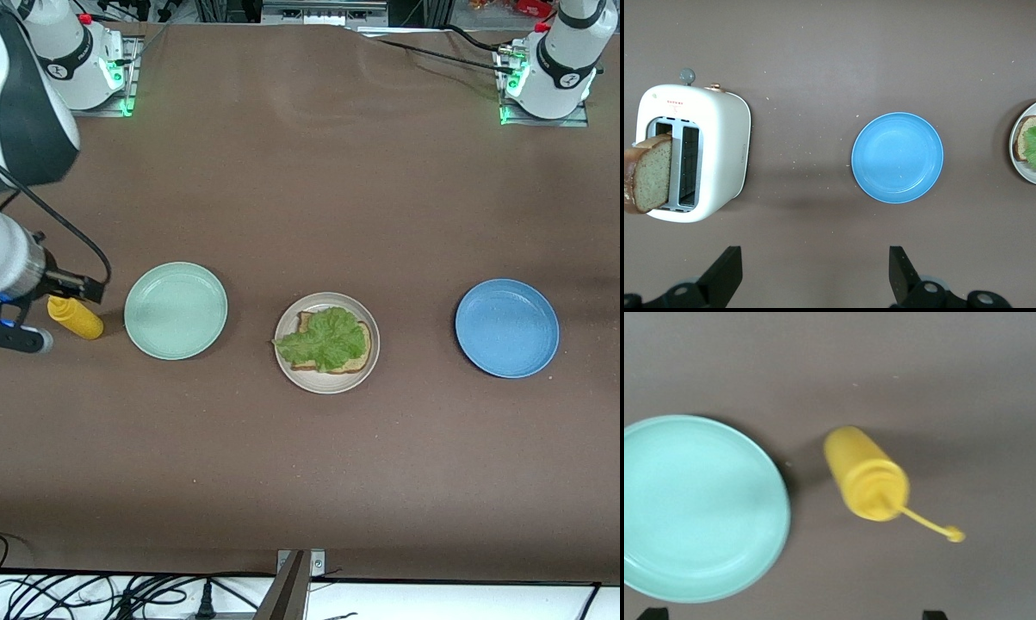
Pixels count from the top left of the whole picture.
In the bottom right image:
What's the remaining forward stroke to the mint green plate @ 684,508, in cm? Leave out the unit. 27.9
How far is the yellow squeeze bottle @ 865,474 beyond where the jaws currently end, along the gripper axis, in cm? Leave out the unit. 15.2
How far to the left or right of where the gripper is pointing is the mint green plate @ 684,508, in cm? Leave out the unit. Positive means left. 13.5
Is the yellow squeeze bottle @ 865,474 on the left or right of the gripper as seen in the photo? right
